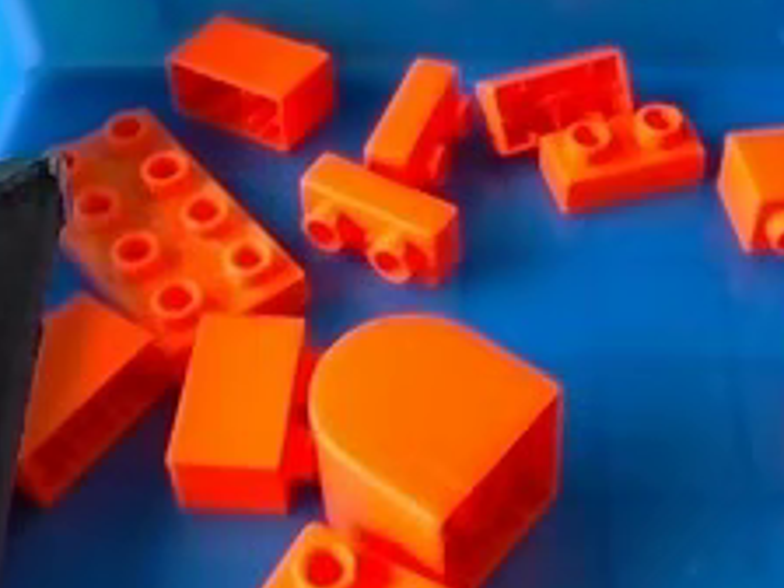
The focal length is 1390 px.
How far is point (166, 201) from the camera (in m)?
0.269
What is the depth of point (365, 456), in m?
0.203
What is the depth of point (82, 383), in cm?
22.9
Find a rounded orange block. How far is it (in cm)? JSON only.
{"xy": [435, 428], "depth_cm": 20.6}
